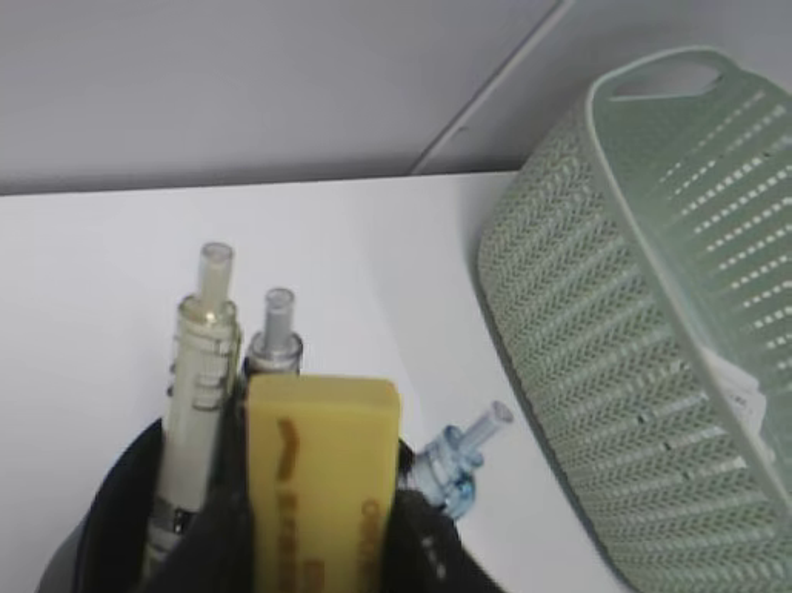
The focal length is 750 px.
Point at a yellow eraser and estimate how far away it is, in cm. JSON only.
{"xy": [322, 430], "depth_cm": 10.5}
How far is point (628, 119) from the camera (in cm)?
31.6
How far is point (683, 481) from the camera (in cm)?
25.0
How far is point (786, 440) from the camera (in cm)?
35.4
